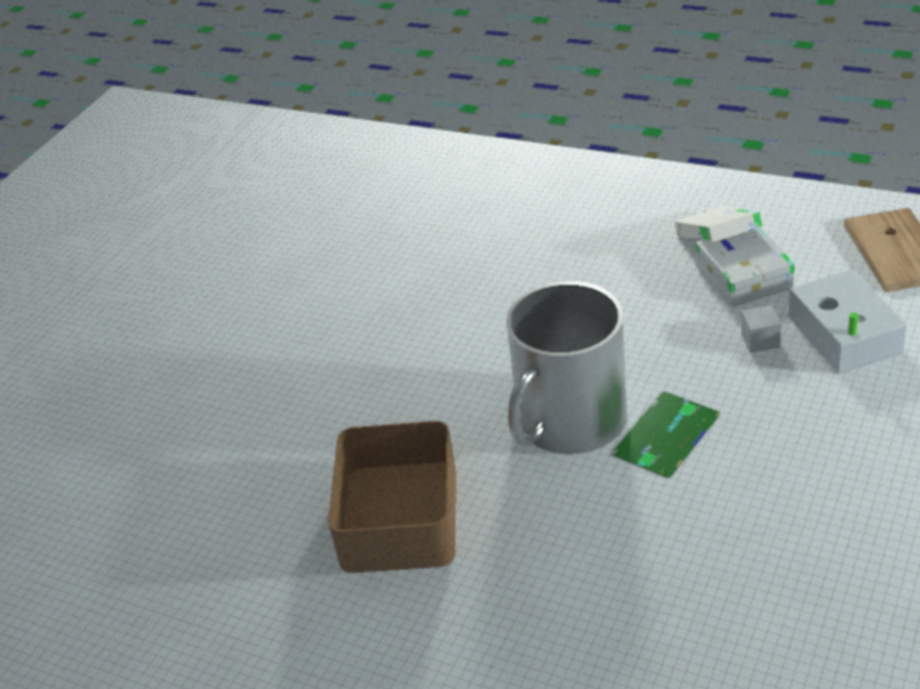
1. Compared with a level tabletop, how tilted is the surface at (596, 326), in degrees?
90 deg
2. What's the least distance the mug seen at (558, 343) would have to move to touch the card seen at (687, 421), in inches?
0.2 inches
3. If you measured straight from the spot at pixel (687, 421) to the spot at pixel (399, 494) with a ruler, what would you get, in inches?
9.5 inches
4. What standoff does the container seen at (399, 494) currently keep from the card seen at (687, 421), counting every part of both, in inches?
4.9 inches
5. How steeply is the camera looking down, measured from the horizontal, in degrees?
40 deg
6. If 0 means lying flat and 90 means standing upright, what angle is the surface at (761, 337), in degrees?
90 deg
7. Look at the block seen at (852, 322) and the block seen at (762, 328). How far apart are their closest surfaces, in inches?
0.8 inches
